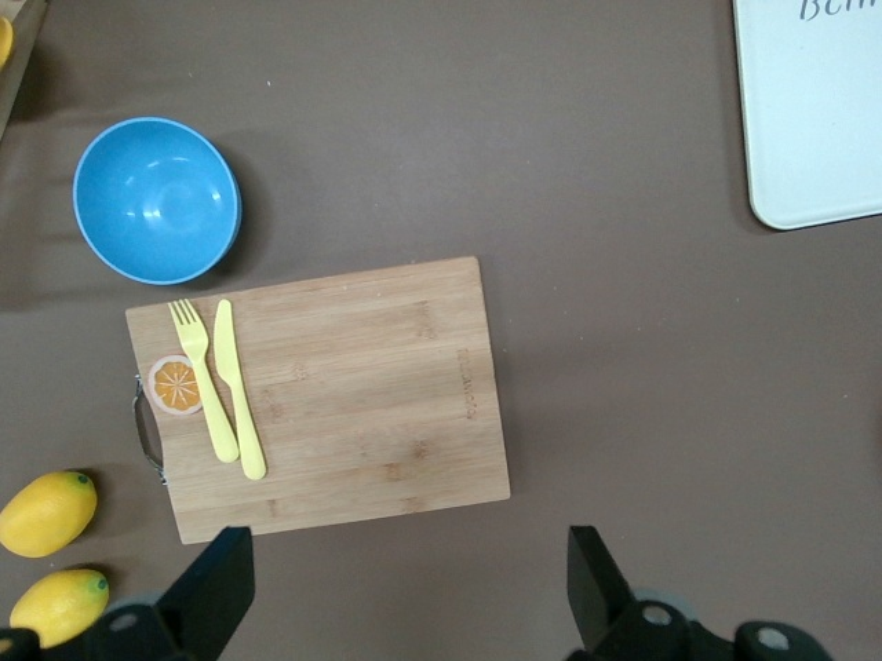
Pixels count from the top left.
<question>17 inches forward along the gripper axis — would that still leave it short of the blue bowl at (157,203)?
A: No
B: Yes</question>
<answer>A</answer>
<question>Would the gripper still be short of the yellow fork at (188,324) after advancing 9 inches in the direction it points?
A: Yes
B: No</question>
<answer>A</answer>
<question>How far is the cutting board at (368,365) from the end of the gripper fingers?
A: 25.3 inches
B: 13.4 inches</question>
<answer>B</answer>
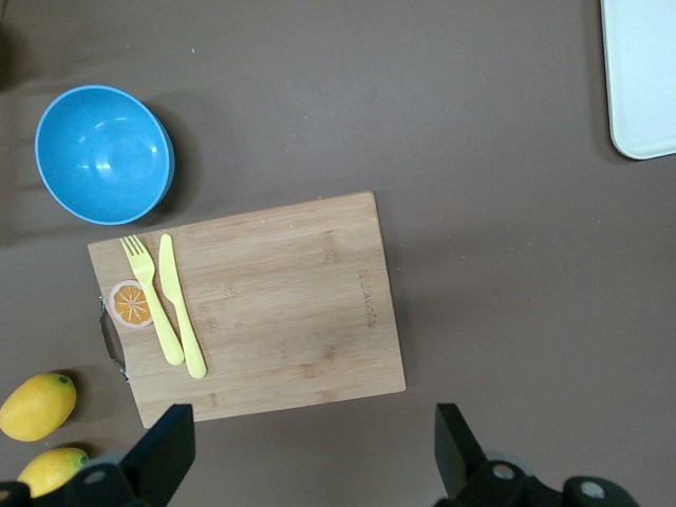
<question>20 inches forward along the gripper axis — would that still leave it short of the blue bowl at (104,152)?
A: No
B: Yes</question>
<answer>A</answer>
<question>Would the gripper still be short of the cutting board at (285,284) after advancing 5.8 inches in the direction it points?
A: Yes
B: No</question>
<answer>A</answer>
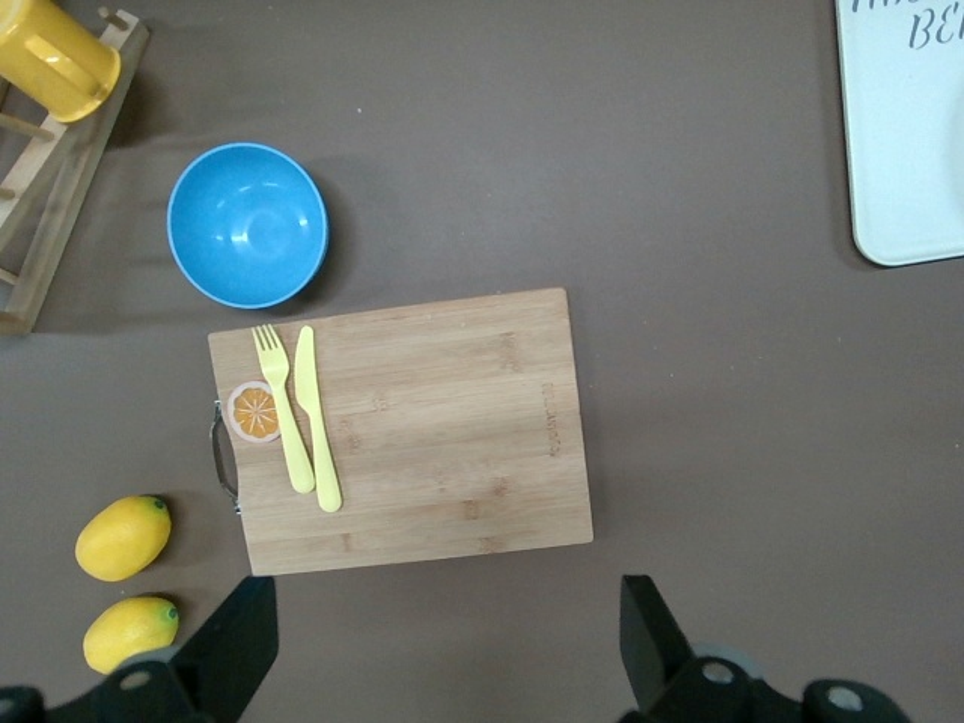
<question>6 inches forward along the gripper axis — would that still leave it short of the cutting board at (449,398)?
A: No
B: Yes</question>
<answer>B</answer>
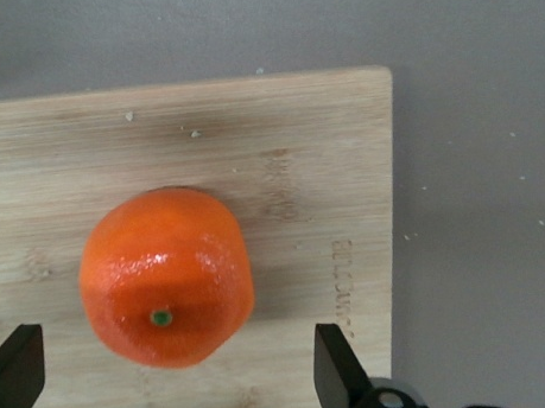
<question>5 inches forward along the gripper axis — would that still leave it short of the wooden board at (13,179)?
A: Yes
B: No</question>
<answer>B</answer>
